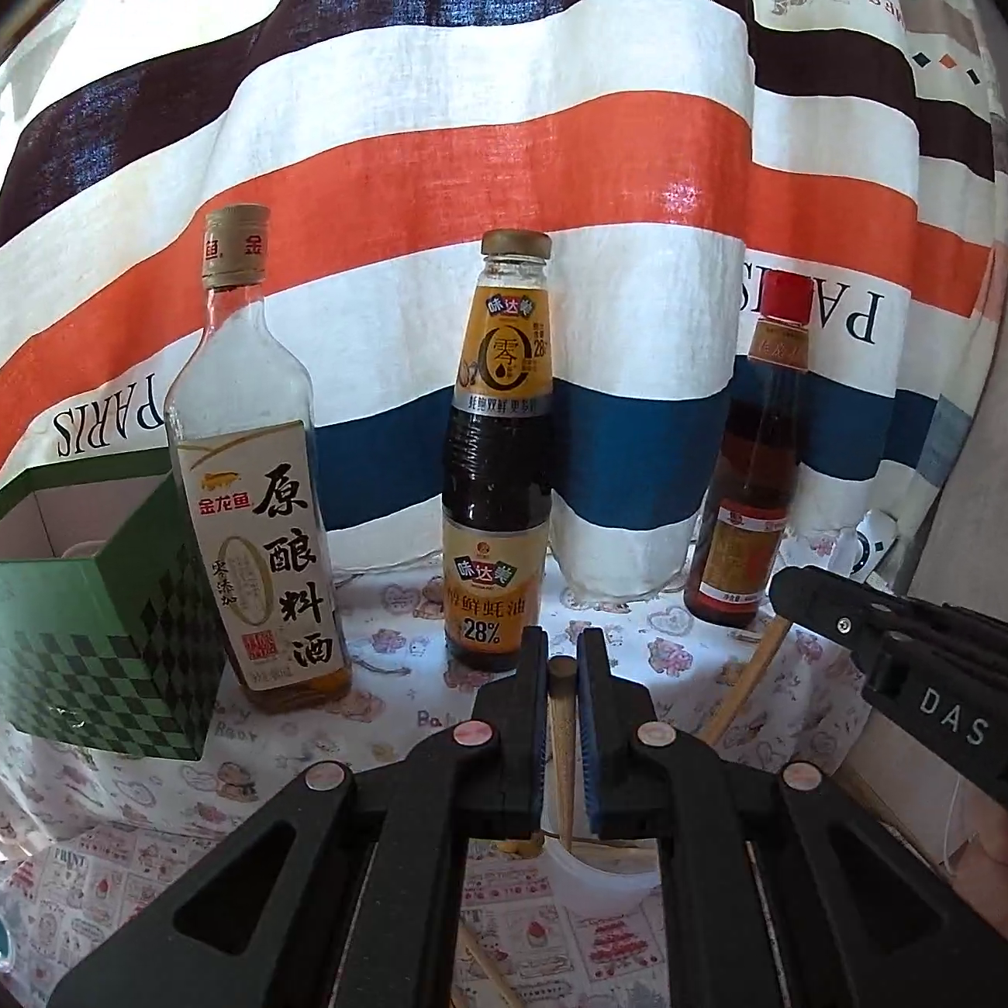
Query: A person faces the camera. To push the oyster sauce bottle at (500, 465) toward the cooking wine bottle at (262, 497), which way should they slide it, their right or left?
Result: Right.
Query: To keep the oyster sauce bottle at (500, 465) from colliding with the cooking wine bottle at (262, 497), which sideways direction in the image should it not be moved, right or left?
Result: Left.
